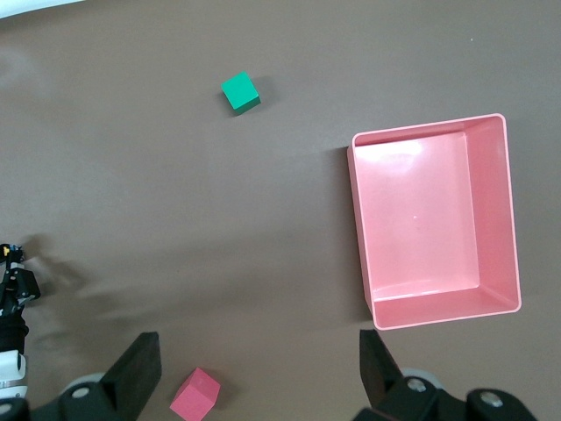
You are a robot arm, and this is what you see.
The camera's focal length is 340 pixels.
What's the green cube's width? Measure in cm.
around 4.7 cm
